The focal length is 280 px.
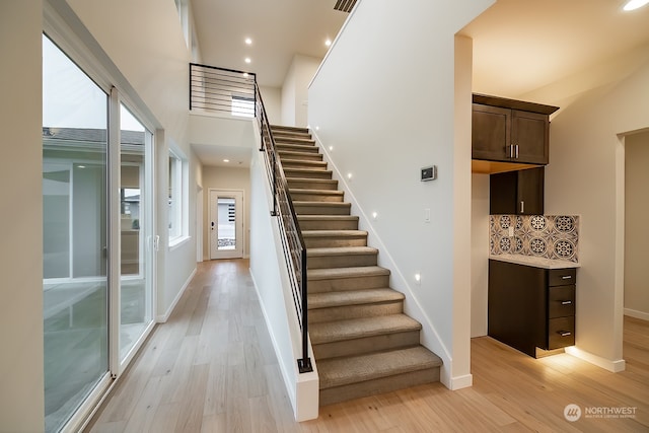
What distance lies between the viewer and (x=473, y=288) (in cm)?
321

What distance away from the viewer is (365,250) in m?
3.20

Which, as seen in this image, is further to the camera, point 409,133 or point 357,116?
point 357,116

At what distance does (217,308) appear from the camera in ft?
13.0

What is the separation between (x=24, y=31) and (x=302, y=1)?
18.3 ft

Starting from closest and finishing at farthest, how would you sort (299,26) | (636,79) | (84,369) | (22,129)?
(22,129), (84,369), (636,79), (299,26)

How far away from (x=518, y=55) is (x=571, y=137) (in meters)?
1.07

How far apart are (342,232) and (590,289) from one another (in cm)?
254

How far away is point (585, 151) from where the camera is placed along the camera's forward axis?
2.72m

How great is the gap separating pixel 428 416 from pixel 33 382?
219 cm

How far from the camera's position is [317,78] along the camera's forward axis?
555cm

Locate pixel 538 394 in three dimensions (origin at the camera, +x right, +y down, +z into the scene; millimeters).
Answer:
(1665, 1386, 2145)

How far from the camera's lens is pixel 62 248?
5.35 ft

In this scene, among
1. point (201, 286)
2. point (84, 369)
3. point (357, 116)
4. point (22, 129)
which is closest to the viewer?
point (22, 129)

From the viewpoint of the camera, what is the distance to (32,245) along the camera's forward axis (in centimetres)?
119

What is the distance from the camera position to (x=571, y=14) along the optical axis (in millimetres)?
1977

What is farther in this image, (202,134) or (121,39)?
(202,134)

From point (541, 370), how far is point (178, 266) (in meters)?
4.68

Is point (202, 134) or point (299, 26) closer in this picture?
point (202, 134)

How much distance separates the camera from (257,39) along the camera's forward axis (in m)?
6.71

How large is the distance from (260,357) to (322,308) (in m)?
0.80

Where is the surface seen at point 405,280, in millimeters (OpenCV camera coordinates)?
(811, 642, 2777)

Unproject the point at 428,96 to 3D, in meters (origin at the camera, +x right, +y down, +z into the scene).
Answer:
(0.91, -1.05, 2.42)
